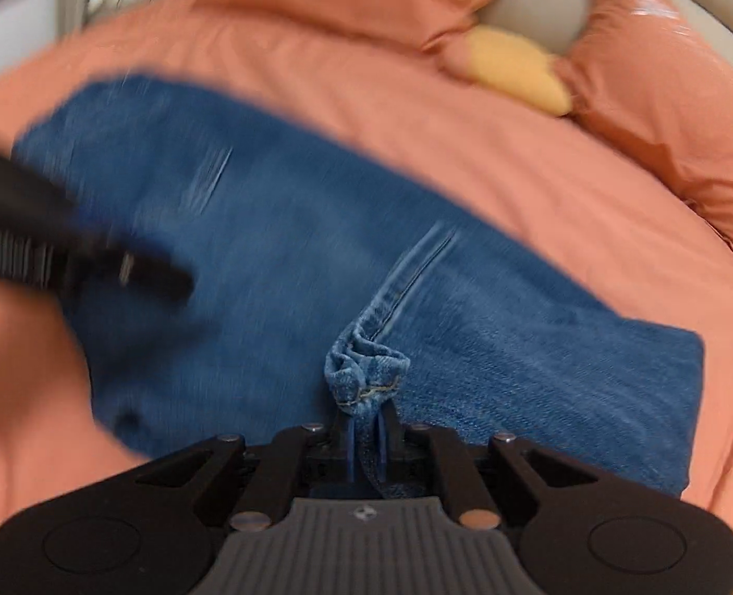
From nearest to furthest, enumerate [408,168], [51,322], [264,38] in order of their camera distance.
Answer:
1. [51,322]
2. [408,168]
3. [264,38]

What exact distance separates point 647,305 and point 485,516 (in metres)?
0.355

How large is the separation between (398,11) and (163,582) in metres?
0.695

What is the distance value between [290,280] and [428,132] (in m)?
0.274

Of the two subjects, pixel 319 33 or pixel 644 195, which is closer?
pixel 644 195

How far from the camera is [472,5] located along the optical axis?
535 millimetres

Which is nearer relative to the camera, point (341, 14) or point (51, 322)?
point (51, 322)

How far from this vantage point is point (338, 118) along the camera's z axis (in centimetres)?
37.4

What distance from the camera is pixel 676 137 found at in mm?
441

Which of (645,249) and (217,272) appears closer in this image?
(217,272)

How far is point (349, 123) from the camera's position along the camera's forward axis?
37.1cm

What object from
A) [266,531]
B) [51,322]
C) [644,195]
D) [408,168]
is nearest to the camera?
[266,531]

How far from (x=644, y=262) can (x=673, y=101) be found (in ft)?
1.178

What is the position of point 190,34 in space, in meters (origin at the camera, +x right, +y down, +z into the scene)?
(-0.305, -0.462, 0.511)

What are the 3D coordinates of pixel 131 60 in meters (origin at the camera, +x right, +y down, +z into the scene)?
(-0.359, -0.368, 0.431)

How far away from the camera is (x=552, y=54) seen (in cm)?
57.9

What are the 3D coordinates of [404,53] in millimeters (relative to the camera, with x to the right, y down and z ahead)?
(60, -397, 540)

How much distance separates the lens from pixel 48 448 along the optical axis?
15.0 centimetres

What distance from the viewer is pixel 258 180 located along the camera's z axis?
24.0 centimetres

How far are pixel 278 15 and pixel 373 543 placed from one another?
2.639 ft

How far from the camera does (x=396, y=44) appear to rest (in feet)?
1.761

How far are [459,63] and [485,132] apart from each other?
0.192m

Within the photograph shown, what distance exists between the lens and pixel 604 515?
49 millimetres
